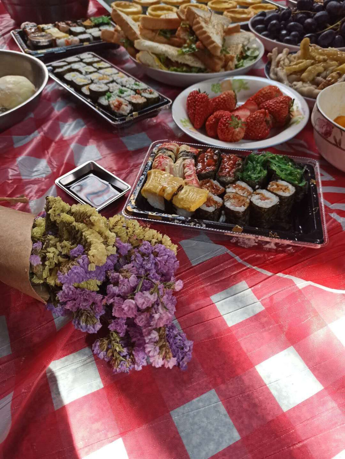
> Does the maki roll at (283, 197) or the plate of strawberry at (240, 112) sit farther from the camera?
the plate of strawberry
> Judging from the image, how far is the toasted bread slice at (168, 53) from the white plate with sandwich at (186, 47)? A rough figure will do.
3 centimetres
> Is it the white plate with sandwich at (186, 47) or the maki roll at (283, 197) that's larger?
the white plate with sandwich
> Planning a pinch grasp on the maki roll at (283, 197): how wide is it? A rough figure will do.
3 centimetres
